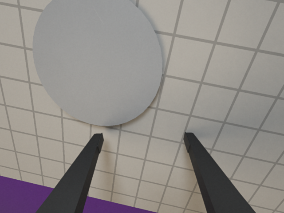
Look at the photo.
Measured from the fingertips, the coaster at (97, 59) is 75 millimeters away.
